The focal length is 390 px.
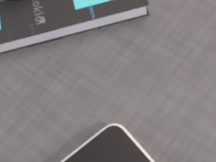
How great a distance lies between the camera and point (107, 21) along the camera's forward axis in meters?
0.31

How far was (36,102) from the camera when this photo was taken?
29.0 cm

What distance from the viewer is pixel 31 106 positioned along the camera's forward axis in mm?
289

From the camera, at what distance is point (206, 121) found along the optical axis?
10.52 inches

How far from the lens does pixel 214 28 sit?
0.30 metres

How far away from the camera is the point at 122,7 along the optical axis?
302 millimetres

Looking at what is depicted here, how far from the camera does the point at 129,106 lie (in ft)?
0.92

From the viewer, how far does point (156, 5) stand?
0.32 m
